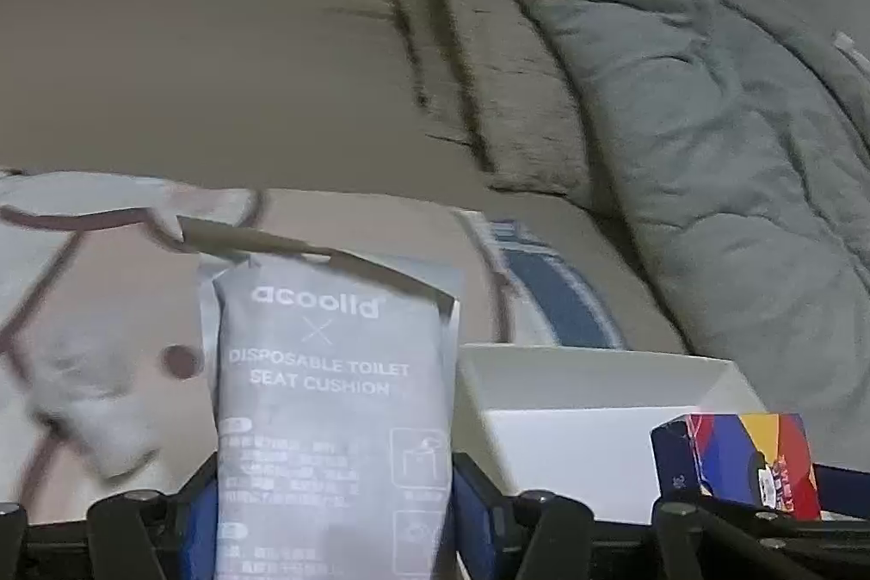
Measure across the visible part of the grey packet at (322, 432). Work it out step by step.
Actual span ≈ 5.1 cm
Endpoints: (218, 432), (449, 432)
Apparent span = 449 − 218 = 231 px
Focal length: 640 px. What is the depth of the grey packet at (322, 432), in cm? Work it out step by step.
Distance = focal length × actual span / apparent span = 640 × 5.1 / 231 = 14.1 cm
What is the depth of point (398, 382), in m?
0.14
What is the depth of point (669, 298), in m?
0.55
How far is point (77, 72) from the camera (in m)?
0.58
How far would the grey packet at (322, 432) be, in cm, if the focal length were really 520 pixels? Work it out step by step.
Distance = focal length × actual span / apparent span = 520 × 5.1 / 231 = 11.5 cm
